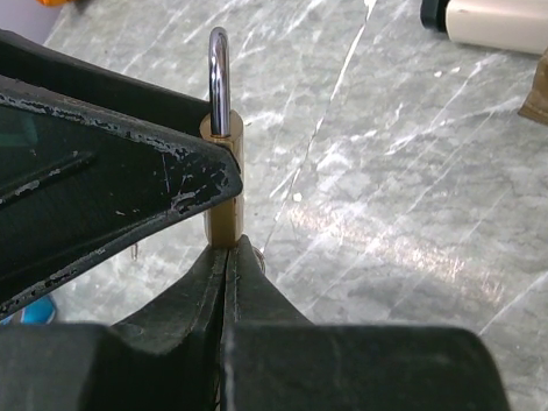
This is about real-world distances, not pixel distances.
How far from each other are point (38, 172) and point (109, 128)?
0.78 inches

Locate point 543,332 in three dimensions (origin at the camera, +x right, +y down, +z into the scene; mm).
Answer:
(128, 60, 226)

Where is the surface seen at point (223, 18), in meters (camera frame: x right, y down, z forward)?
(-0.048, -0.180, 0.429)

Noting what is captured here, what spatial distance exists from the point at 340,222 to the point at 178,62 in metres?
0.25

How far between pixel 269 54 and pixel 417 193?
181 mm

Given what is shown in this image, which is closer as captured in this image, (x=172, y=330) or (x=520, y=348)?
(x=172, y=330)

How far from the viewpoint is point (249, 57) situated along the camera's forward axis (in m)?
0.39

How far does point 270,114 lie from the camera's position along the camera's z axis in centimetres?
36.0

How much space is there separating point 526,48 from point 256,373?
0.944ft

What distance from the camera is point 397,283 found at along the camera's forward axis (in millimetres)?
269

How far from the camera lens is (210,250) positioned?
127mm

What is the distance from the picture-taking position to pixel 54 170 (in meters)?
0.10

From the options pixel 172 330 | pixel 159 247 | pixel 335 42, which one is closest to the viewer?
pixel 172 330

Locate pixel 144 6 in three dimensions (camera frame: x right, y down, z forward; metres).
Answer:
(-0.150, -0.231, 0.513)

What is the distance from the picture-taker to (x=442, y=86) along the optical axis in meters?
0.29

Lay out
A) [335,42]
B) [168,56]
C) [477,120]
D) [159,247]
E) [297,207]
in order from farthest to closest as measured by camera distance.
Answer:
[168,56] > [159,247] > [335,42] > [297,207] > [477,120]

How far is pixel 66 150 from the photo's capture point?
103 mm

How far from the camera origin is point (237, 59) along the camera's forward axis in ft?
1.31

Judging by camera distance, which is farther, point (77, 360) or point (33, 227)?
point (33, 227)

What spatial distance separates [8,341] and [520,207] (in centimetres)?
26.2

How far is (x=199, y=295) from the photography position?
0.305 feet

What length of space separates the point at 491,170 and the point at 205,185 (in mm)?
203

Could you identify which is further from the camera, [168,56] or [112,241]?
[168,56]
